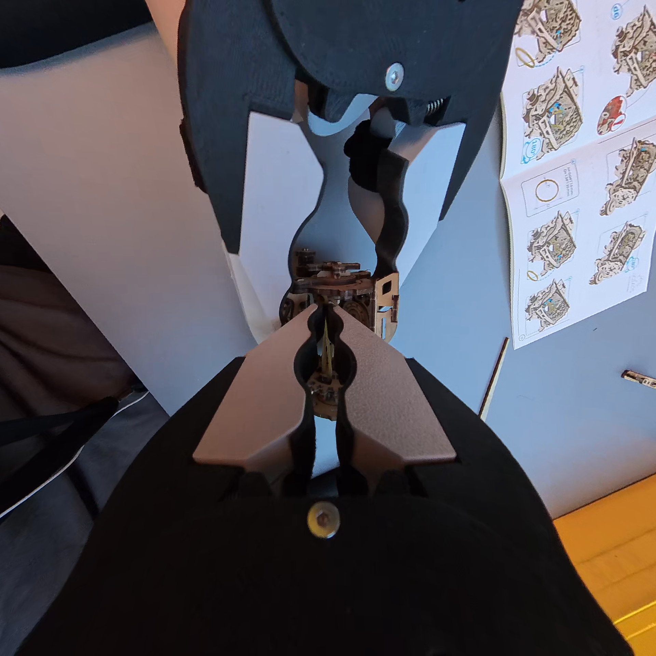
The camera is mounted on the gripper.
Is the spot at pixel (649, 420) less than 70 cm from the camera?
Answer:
Yes.
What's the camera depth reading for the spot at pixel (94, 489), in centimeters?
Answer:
20.0 cm.
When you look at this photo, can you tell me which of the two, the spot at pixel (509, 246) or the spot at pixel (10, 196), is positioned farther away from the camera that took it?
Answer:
The spot at pixel (509, 246).
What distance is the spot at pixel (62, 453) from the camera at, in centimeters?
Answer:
17.3 cm.
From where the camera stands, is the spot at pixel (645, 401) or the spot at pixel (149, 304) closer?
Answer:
The spot at pixel (149, 304).
